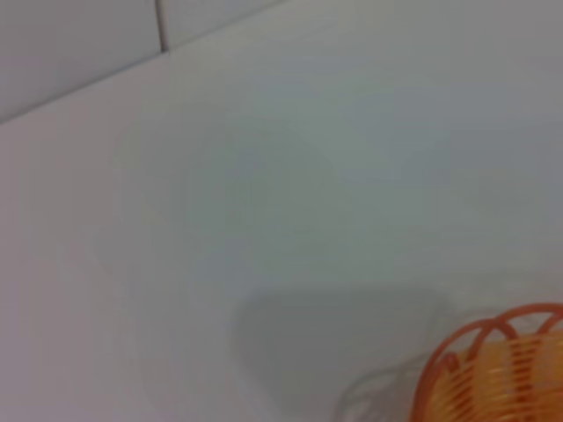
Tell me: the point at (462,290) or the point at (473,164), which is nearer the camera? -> the point at (462,290)
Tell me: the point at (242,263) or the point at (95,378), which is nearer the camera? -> the point at (95,378)
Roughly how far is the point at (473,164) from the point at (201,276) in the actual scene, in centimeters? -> 17.4 centimetres
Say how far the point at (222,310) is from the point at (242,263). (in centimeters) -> 2.8 centimetres
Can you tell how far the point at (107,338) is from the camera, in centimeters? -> 24.5 centimetres
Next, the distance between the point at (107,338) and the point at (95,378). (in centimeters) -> 1.8 centimetres
